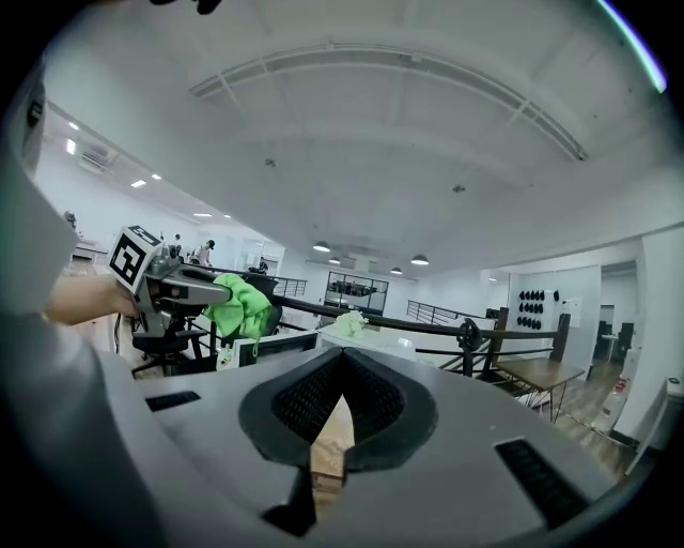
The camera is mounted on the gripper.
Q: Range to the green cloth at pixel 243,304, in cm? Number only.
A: 24.3
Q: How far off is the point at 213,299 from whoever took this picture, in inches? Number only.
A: 8.1
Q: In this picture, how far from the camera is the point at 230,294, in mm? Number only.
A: 229
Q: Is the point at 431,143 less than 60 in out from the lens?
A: no
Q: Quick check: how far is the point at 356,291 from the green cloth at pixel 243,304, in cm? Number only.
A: 920.9
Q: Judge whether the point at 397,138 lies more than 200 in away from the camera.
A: no
